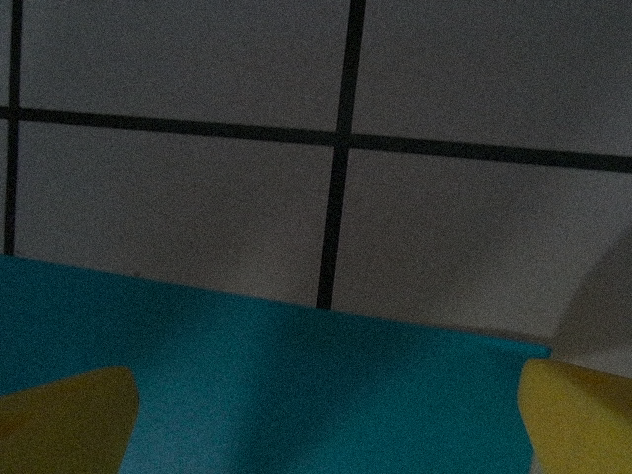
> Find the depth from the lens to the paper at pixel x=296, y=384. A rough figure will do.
around 11 cm
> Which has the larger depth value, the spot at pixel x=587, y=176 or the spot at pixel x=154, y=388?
the spot at pixel x=154, y=388
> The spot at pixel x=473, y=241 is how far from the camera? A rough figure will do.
around 10 cm
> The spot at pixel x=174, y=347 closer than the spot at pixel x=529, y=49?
no
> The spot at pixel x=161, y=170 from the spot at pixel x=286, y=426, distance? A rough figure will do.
around 8 cm
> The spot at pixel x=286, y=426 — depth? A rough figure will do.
around 11 cm
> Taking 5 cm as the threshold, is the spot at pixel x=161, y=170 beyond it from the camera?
yes
